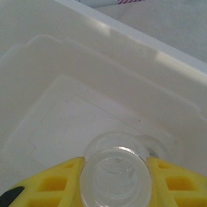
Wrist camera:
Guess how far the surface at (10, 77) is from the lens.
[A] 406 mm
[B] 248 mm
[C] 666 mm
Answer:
B
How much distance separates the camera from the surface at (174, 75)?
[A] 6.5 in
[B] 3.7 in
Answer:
A
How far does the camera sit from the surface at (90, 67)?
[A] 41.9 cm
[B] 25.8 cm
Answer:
B
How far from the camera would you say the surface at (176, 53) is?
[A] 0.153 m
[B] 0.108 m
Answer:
A
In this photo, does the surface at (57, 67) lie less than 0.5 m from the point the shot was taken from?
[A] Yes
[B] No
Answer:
A
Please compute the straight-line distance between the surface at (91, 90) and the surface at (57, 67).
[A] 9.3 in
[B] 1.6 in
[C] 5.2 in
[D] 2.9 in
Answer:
D
